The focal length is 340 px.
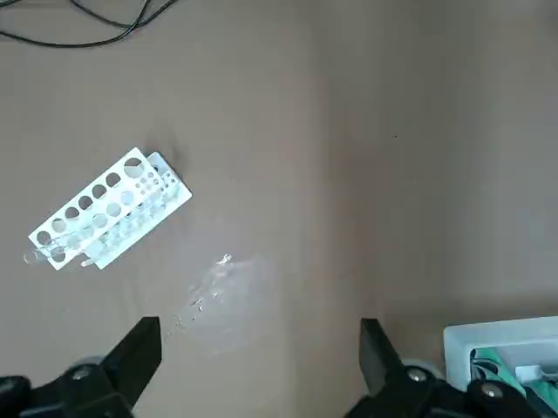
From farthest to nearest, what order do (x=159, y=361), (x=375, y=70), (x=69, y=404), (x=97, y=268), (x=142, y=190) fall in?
(x=97, y=268)
(x=375, y=70)
(x=142, y=190)
(x=159, y=361)
(x=69, y=404)

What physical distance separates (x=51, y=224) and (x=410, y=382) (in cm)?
56.7

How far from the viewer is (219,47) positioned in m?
0.573

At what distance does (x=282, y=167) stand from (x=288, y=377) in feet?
1.307

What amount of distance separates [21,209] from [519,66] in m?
0.913

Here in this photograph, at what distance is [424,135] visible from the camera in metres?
0.591

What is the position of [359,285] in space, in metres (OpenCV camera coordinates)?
(0.146, 0.132, 0.623)

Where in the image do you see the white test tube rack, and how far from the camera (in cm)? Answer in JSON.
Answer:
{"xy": [106, 212], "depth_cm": 50.7}

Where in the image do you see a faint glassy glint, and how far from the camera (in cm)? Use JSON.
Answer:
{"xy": [218, 272], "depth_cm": 62.0}

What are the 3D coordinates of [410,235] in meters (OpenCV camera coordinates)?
(0.235, 0.039, 0.612)

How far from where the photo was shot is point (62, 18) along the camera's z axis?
1.865ft

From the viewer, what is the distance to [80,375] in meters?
0.095

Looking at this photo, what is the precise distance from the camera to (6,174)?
598 mm

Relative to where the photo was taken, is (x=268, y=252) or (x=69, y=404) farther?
(x=268, y=252)

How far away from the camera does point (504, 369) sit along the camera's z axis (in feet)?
2.007

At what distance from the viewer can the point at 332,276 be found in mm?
621

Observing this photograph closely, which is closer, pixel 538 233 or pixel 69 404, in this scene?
pixel 69 404

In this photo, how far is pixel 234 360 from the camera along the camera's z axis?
2.102 feet

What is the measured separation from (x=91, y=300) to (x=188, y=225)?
233mm
